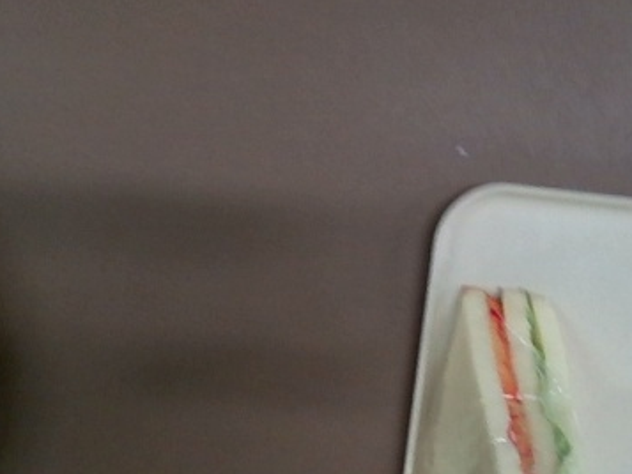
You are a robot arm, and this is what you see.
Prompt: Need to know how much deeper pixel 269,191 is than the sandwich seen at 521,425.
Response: 5.6cm

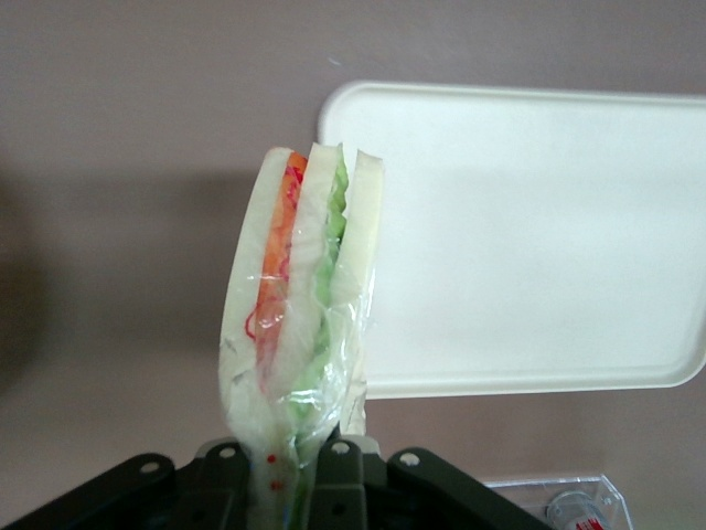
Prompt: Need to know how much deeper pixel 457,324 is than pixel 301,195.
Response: 23.5cm

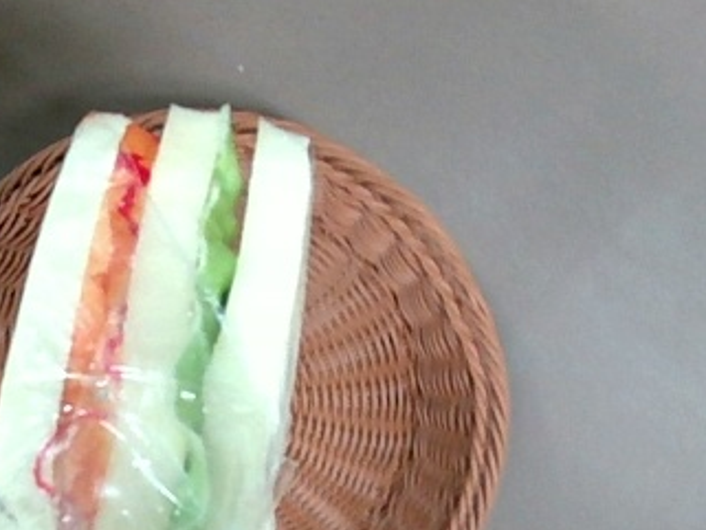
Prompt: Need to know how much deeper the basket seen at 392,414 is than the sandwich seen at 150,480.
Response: 32.1cm

